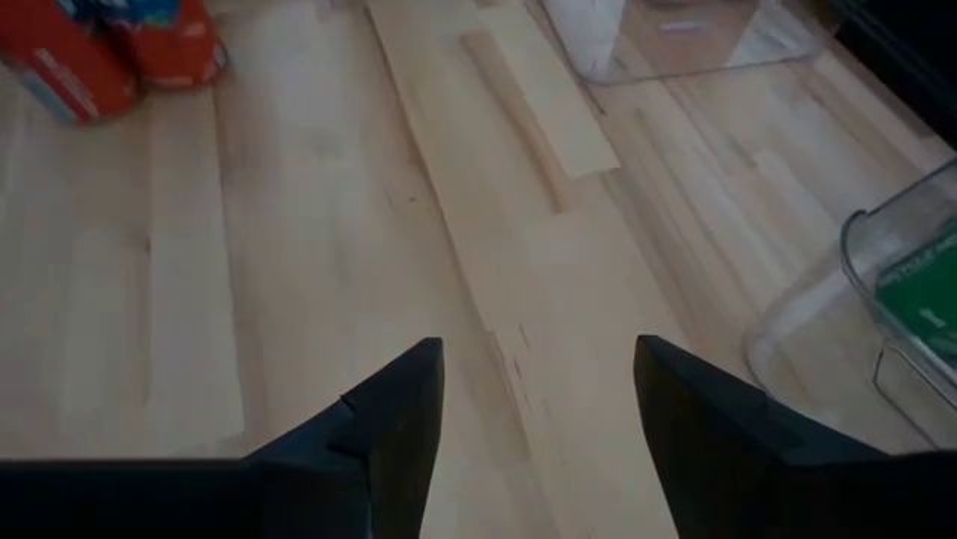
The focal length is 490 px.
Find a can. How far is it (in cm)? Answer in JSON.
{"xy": [57, 54], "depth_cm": 31.1}
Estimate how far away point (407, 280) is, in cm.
30.4
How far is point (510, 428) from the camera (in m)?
0.26
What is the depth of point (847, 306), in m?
0.30
